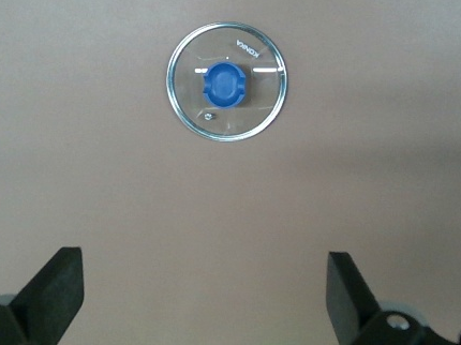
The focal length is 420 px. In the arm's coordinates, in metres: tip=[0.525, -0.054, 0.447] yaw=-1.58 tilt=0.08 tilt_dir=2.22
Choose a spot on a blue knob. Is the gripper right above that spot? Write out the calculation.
Blue knob: at (224, 78)
Spot straight below the gripper: (244, 118)
Gap right in the picture ≈ -0.023 m
Gap up in the picture ≈ 0.062 m
Picture right, in the arm's axes = (cos(yaw), sin(yaw)) = (cos(-1.58), sin(-1.58)) = (-0.009, -1.000)
Picture up, in the arm's axes = (-sin(yaw), cos(yaw)) = (1.000, -0.009)
Move = gap right × picture right + gap up × picture up = -0.023 × (-0.009, -1.000) + 0.062 × (1.000, -0.009) = (0.062, 0.022) m
Target = tip + move = (0.525, -0.054) + (0.062, 0.022) = (0.587, -0.032) m
Length of the move = √(0.062² + 0.022²) = 0.066 m
Lined up (within 0.02 m)? 0.066 ≥ 0.02, so no
